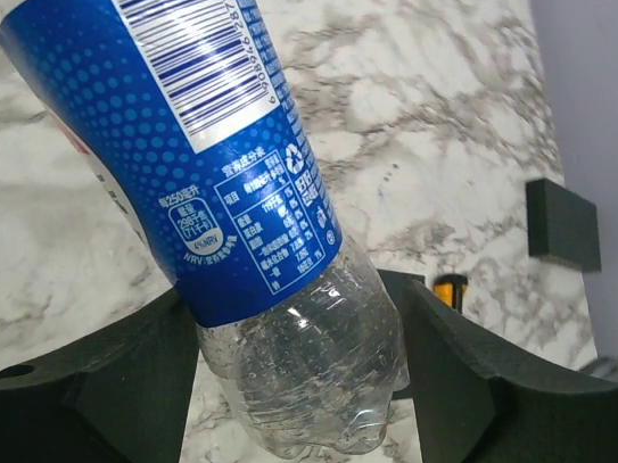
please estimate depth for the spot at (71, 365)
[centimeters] 7.9 cm
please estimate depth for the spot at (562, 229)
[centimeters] 55.8 cm
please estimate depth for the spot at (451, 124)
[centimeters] 48.1 cm
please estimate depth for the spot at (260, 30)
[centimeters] 9.8 cm
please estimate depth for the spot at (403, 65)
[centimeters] 44.6 cm
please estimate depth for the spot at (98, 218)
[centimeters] 25.4 cm
